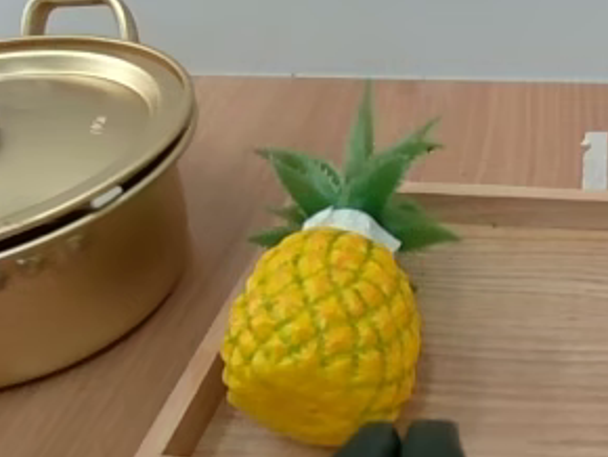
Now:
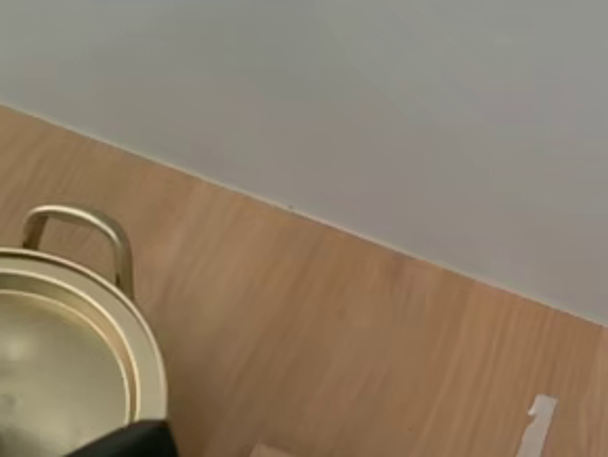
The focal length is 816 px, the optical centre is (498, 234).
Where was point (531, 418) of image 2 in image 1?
[586, 146]
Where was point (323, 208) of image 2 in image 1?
[325, 56]
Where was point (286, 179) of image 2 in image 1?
[282, 31]
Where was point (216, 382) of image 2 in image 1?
[246, 185]
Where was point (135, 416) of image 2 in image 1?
[158, 101]
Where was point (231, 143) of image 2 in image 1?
[222, 5]
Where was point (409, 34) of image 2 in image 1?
out of view
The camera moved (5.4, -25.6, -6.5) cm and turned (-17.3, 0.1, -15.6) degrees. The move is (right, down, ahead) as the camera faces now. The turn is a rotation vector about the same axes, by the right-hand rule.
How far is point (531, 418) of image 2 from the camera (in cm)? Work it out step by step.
In image 1: (586, 146)
Lens distortion: small
Without the rotation = (586, 146) rotated by (17.3, -0.1, 15.6) degrees = (649, -86)
Disparity in y = -86 - 418 = -504 px
Pixels from centre = -86 - 234 = -320 px
Depth = (focal length · move down - pixels from centre · move ahead) / disparity = (816 · (-25.6) - (-320) · (-6.5)) / (-504) = (-20889.6 - 2080) / (-504) = -22969.6 / (-504) = 45.6 cm
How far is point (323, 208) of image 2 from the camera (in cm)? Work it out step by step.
In image 1: (325, 56)
Lens distortion: small
Without the rotation = (325, 56) rotated by (17.3, -0.1, 15.6) degrees = (398, -275)
Disparity in y = -275 - 208 = -483 px
Pixels from centre = -275 - 234 = -509 px
Depth = (focal length · move down - pixels from centre · move ahead) / disparity = (816 · (-25.6) - (-509) · (-6.5)) / (-483) = (-20889.6 - 3308.5) / (-483) = -24198.1 / (-483) = 50.1 cm
